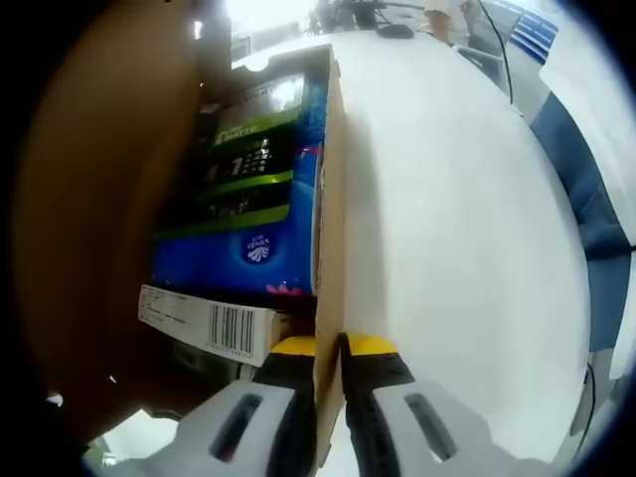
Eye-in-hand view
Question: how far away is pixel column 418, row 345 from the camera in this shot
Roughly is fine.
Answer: approximately 0.12 metres

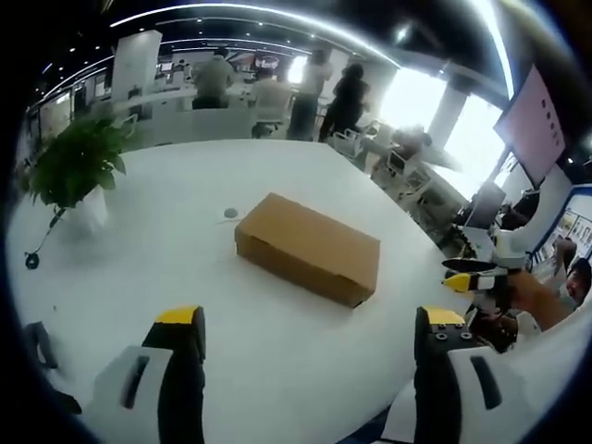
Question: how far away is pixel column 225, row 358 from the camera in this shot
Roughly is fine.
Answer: approximately 0.26 metres

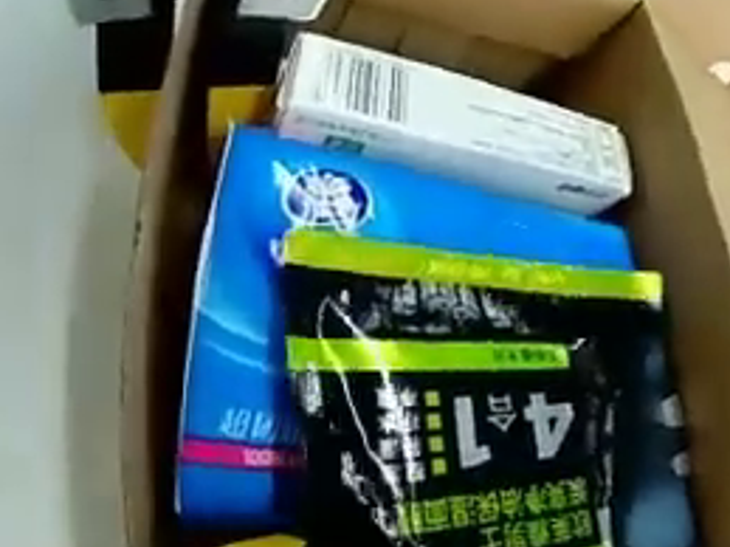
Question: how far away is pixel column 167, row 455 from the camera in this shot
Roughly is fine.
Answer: approximately 0.12 metres

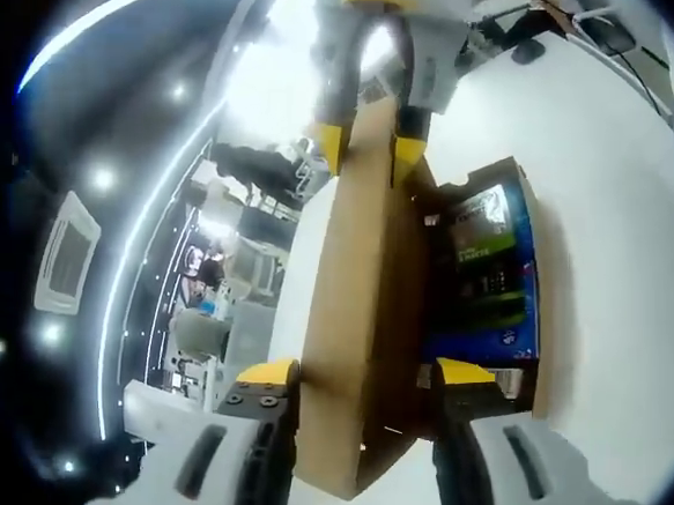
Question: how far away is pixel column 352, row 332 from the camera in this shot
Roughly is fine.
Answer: approximately 0.12 metres

